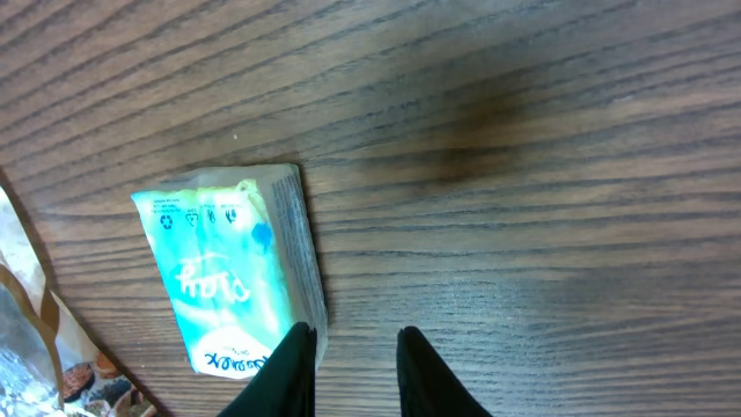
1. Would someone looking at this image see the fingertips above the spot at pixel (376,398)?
Yes
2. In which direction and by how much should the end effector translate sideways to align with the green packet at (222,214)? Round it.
Left: 4 centimeters
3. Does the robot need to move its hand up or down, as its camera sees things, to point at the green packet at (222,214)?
Up
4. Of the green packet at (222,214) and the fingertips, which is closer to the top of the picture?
The green packet at (222,214)
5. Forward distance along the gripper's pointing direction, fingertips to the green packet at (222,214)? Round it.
3 centimeters
